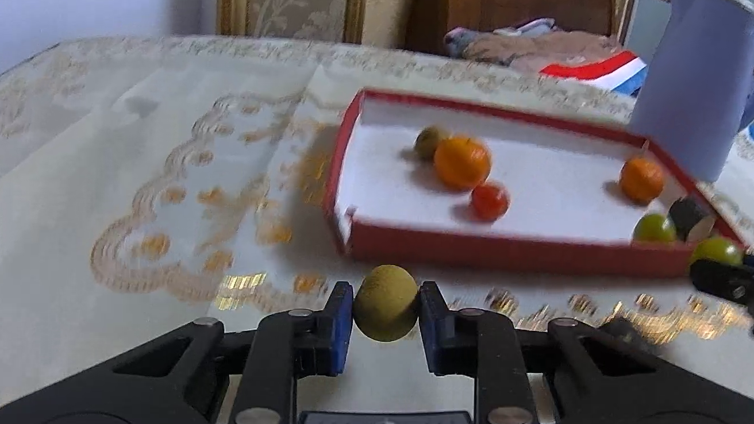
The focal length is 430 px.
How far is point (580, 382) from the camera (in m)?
0.069
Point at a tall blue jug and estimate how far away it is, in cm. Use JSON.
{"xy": [712, 70], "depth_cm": 38.6}
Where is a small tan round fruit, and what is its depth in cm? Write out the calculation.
Position in the image: (384, 311)
Edge pixels: (383, 341), (386, 265)
Size in the image = sqrt((386 - 383)^2 + (341 - 265)^2) = 76 px
Actual size: about 2.6 cm
Depth = focal length * actual size / size in the image = 430 * 2.6 / 76 = 14.7 cm
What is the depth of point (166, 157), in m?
0.315
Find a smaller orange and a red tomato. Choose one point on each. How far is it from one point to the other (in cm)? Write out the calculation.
Smaller orange: pixel (461, 158), depth: about 31.6 cm
Red tomato: pixel (489, 199), depth: about 29.0 cm
Offset across the image: about 3.4 cm
Depth offset = 31.6 - 29.0 = 2.6 cm
Straight-line distance = sqrt(offset across the image^2 + depth offset^2) = sqrt(3.4^2 + 2.6^2) = 4.3 cm
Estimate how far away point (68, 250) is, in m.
0.211
